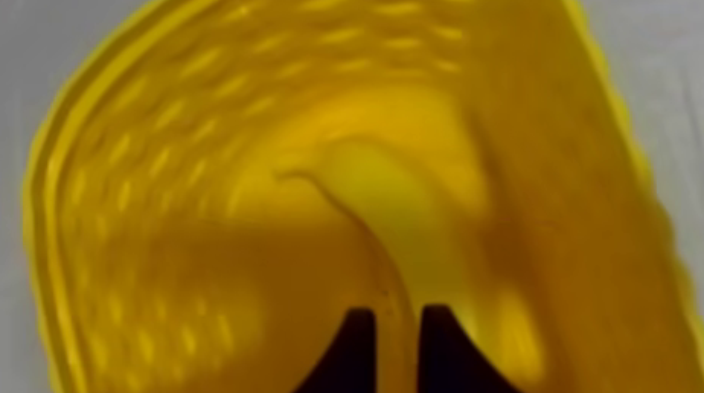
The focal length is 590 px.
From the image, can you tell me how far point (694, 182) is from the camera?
0.766 feet

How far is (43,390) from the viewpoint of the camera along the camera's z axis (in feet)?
1.019

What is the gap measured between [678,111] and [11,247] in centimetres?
38.8

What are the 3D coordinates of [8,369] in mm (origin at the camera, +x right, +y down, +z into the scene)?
(-223, 109, 321)

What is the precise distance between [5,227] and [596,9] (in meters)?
0.370

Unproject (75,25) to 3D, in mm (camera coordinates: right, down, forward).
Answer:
(-180, -111, 340)

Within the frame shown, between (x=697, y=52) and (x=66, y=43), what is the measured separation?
0.364 meters

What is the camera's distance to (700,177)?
0.764ft

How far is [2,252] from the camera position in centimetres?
33.5

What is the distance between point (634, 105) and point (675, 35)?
0.044 meters

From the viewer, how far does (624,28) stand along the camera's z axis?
0.256m

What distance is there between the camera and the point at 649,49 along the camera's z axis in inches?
9.84

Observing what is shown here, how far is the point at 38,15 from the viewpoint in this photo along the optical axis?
1.165ft

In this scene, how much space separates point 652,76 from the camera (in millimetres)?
247
